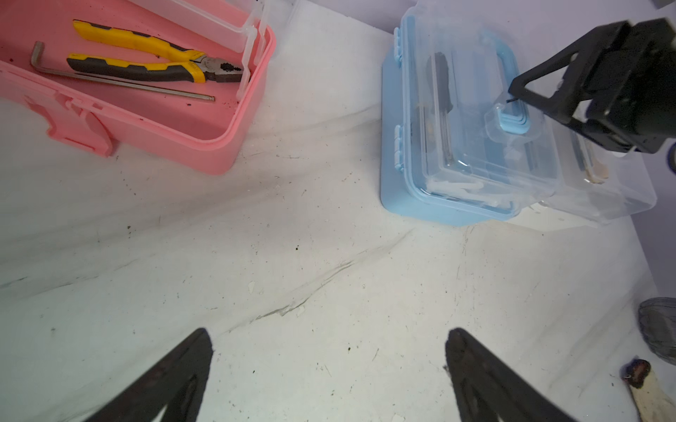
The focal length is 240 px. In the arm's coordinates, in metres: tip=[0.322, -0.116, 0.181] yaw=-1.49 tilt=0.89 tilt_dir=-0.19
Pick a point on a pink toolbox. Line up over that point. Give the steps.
Pink toolbox: pixel (106, 110)
Where the gripper would land: (281, 321)
Gap right in the image ≈ -0.154 m
Gap up in the image ≈ 0.145 m
Image right, in the arm's axes = (cos(yaw), sin(yaw)) = (cos(-1.49), sin(-1.49)) = (0.081, -0.997)
Image up, in the arm's axes = (-sin(yaw), cos(yaw)) = (0.997, 0.081)
Move = gap right × image right + gap up × image up = -0.154 × (0.081, -0.997) + 0.145 × (0.997, 0.081) = (0.132, 0.165) m
New position = tip + move = (0.322, -0.116) + (0.132, 0.165) = (0.454, 0.049) m
Distance to move = √(0.132² + 0.165²) = 0.211 m
Lined up before moving (within 0.02 m)? 0.211 ≥ 0.02, so no
